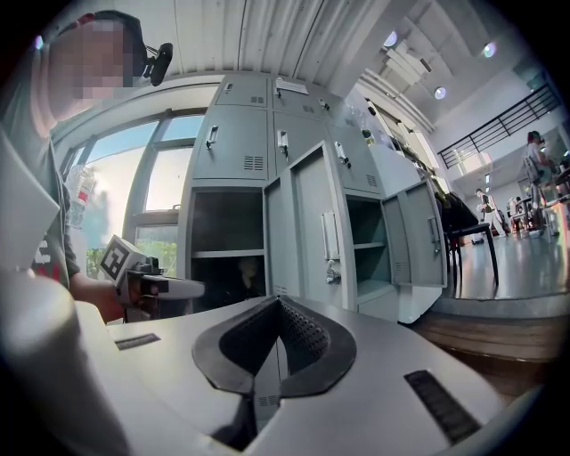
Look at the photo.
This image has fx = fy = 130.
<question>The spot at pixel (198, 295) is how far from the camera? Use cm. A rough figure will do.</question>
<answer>about 18 centimetres</answer>
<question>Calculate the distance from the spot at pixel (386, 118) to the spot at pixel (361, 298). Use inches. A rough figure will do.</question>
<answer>about 204 inches</answer>
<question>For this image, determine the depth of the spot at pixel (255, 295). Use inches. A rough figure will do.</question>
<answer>about 21 inches</answer>
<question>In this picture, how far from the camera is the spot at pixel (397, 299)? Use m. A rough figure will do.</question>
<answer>about 0.50 metres</answer>
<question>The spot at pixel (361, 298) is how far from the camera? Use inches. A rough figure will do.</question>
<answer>about 18 inches</answer>
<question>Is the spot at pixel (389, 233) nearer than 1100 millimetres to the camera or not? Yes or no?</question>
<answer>yes</answer>
